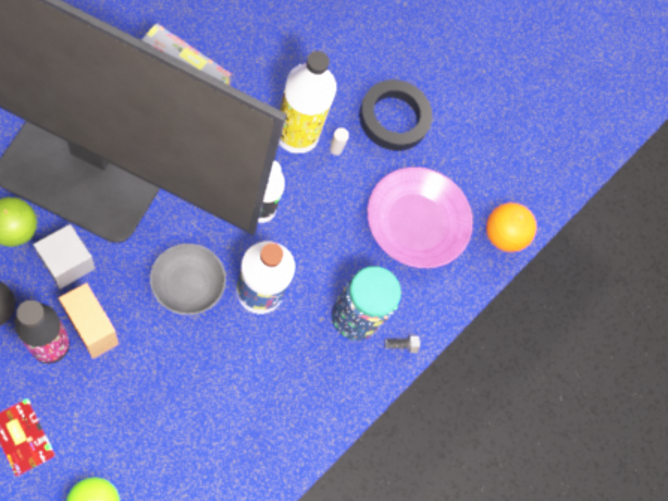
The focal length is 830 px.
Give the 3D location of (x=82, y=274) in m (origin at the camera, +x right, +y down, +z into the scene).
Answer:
(-0.353, 0.034, 1.160)

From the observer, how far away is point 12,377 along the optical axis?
1102mm

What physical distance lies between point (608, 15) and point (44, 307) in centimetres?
109.4

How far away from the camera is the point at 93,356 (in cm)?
112.0

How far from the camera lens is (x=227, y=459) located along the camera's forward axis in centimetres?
111.8

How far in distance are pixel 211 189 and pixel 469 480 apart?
3.401 ft

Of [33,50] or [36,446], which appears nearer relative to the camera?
[33,50]

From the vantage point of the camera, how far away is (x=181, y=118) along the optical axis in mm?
939

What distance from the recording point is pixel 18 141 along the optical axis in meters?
1.205

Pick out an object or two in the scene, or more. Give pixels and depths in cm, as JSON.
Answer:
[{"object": "bottle", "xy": [42, 332], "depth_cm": 99.8}, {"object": "monitor", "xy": [67, 87], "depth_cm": 99.6}]

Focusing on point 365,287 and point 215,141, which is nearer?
point 215,141

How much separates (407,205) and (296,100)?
0.255 meters

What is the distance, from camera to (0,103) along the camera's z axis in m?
1.133

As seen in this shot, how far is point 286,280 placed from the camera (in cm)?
109.6

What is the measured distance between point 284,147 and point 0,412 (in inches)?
21.99

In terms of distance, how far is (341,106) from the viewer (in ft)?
4.377

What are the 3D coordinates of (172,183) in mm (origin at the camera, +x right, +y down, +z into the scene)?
(-217, -90, 1114)

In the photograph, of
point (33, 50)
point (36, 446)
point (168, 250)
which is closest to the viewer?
point (33, 50)
